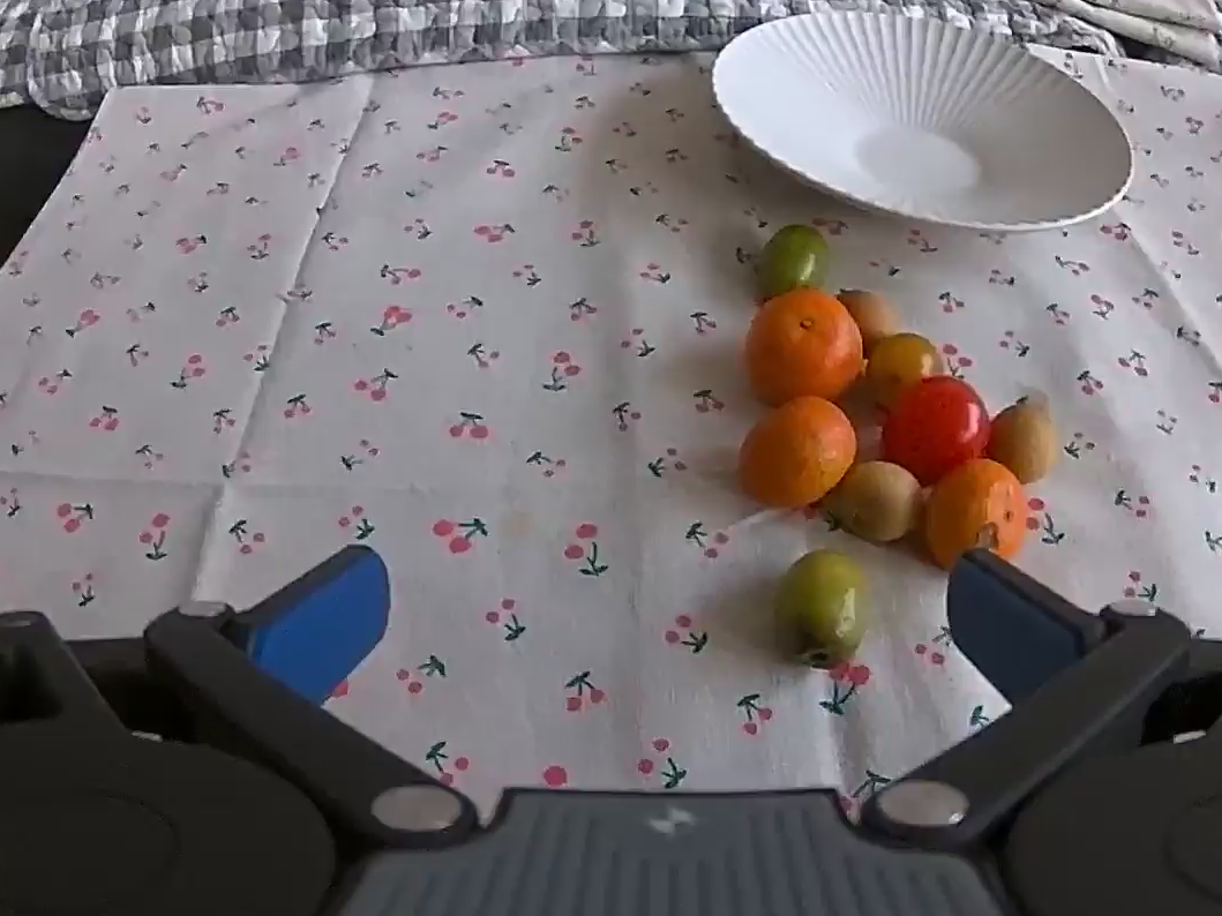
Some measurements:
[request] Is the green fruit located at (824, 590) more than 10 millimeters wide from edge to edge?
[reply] yes
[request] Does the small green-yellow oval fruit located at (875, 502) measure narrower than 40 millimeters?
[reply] yes
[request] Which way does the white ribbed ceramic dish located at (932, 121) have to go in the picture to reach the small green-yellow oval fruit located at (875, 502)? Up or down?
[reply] down
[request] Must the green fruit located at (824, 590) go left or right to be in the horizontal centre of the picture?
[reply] left
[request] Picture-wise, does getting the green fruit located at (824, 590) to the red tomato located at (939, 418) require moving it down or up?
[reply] up
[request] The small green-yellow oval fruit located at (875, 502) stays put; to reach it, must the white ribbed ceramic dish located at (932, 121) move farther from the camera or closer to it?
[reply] closer
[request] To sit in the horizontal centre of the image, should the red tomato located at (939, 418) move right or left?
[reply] left
